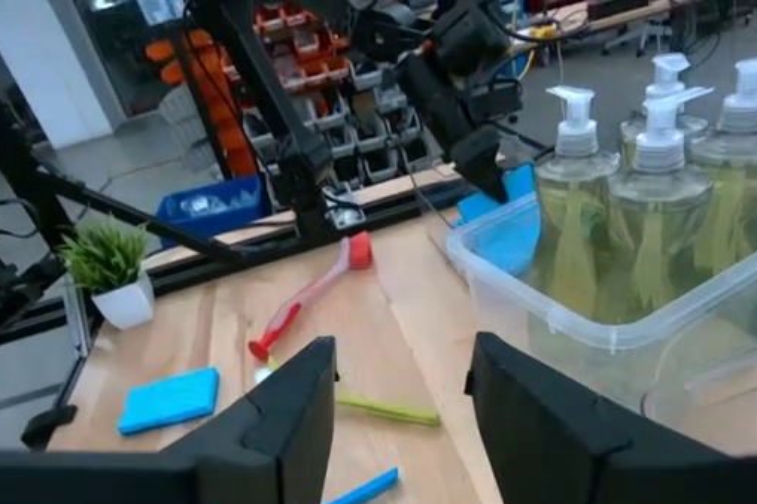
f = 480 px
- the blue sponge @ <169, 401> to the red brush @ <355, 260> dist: 30.6 cm
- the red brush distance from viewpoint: 68.5 cm
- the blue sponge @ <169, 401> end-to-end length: 10.5 cm
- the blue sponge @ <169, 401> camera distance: 52.4 cm
